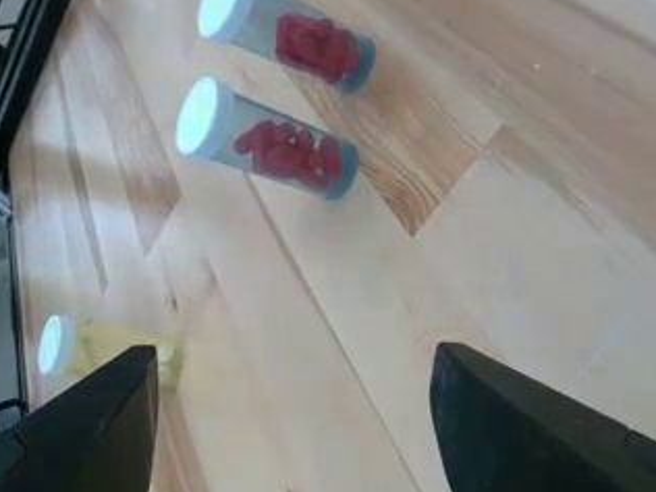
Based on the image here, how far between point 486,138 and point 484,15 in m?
0.040

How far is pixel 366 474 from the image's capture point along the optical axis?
20.4 centimetres

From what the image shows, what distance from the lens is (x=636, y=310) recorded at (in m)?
0.156

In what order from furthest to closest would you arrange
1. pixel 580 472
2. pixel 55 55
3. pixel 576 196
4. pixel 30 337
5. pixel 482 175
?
pixel 55 55 → pixel 30 337 → pixel 482 175 → pixel 576 196 → pixel 580 472

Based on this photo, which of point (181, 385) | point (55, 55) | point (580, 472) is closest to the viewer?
point (580, 472)

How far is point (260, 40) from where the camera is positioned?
0.218 metres

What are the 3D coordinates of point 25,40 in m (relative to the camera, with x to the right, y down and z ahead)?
(-0.321, -0.220, 0.678)

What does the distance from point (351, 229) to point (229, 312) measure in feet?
0.259

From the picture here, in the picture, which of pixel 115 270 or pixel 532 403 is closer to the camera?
pixel 532 403

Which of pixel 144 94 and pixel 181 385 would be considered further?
pixel 144 94

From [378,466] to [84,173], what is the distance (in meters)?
0.365

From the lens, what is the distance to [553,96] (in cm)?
18.5

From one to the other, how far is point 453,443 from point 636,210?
88 millimetres

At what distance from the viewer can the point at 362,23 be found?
0.843 feet

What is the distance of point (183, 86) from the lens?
37.6 cm

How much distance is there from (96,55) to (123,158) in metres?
0.149

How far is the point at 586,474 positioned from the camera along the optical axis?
0.069 metres

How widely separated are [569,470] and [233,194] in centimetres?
24.6

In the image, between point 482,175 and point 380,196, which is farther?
point 380,196

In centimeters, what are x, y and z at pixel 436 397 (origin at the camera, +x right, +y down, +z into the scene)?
(1.6, 2.3, 10.5)

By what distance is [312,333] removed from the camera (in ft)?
0.783

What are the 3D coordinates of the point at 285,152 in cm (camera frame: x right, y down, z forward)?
(-1.4, -3.0, 21.9)

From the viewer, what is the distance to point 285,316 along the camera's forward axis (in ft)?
0.829
